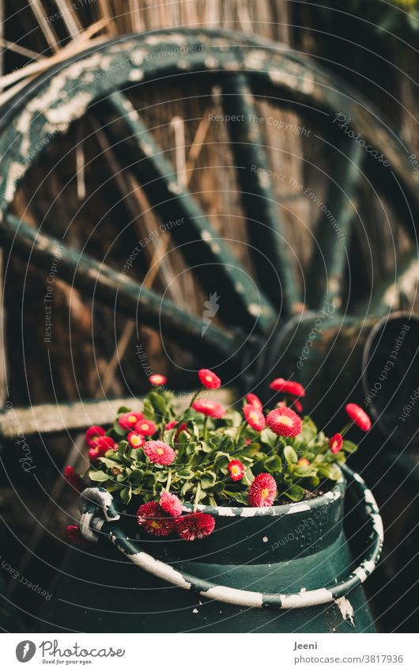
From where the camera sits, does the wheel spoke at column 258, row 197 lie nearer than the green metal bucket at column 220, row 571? no
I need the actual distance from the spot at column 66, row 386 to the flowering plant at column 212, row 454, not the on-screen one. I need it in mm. 540
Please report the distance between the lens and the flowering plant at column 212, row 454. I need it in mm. 816
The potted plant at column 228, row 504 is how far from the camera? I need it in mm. 803
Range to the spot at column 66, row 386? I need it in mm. 1318
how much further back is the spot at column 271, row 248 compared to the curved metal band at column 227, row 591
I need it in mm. 498
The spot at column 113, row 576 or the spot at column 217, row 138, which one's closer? spot at column 113, row 576
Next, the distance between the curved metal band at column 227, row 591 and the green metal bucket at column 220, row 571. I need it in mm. 18
